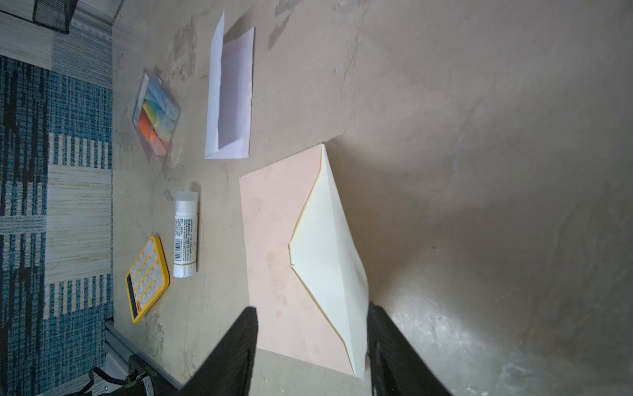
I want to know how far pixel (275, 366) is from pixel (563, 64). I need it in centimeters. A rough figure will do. ~27 cm
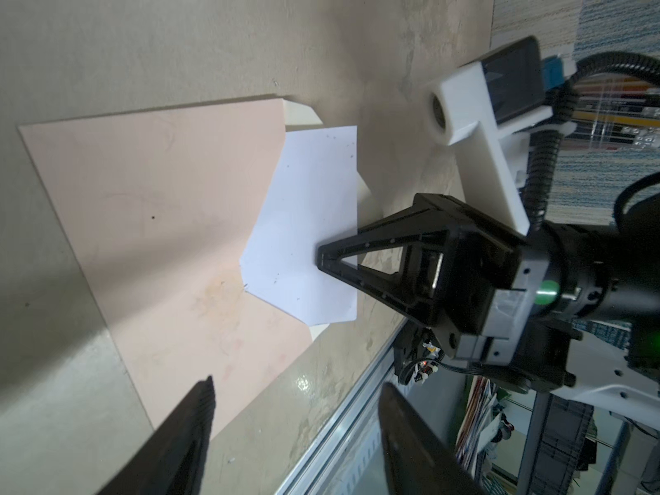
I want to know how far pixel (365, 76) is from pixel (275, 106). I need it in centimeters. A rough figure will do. ~10 cm
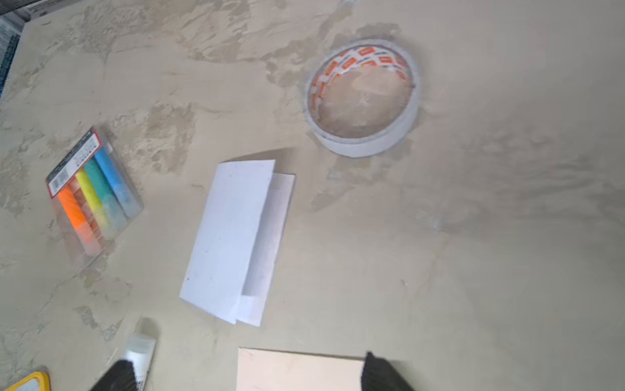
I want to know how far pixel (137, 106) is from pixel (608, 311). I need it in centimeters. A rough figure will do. ~45 cm
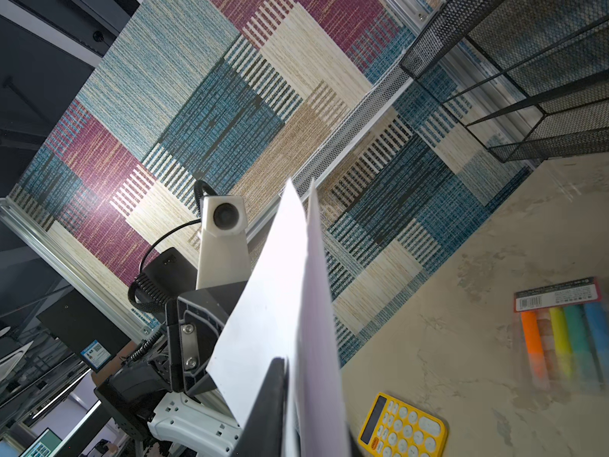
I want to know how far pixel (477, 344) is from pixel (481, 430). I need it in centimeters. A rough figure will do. ~12 cm
